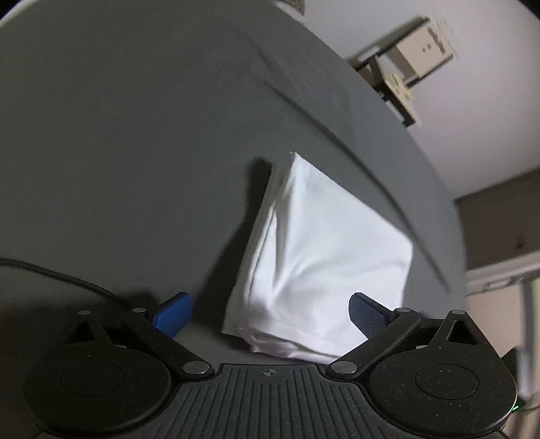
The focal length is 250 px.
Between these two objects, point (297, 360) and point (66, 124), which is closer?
point (66, 124)

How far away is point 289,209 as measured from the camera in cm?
21.6

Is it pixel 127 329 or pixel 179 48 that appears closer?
pixel 127 329

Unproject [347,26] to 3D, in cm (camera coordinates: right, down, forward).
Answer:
(49.5, -136.5, 120.4)

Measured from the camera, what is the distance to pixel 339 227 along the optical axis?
0.826 ft

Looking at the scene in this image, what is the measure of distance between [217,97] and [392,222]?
33.9 centimetres

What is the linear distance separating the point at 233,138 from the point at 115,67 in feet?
0.477

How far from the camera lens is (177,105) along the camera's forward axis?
20.6 centimetres

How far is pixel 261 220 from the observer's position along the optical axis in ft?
0.704

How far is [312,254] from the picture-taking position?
22.1 centimetres

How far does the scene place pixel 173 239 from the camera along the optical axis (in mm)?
178

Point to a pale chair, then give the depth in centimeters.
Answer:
(405, 74), 137.5 centimeters

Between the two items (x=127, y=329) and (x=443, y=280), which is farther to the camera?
(x=443, y=280)

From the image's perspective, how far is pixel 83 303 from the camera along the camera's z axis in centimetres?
12.5

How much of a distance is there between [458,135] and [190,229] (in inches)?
96.27

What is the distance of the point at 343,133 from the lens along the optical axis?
384mm

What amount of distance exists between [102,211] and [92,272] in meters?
0.043

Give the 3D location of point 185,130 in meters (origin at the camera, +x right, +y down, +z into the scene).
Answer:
(-0.077, -0.093, 0.206)
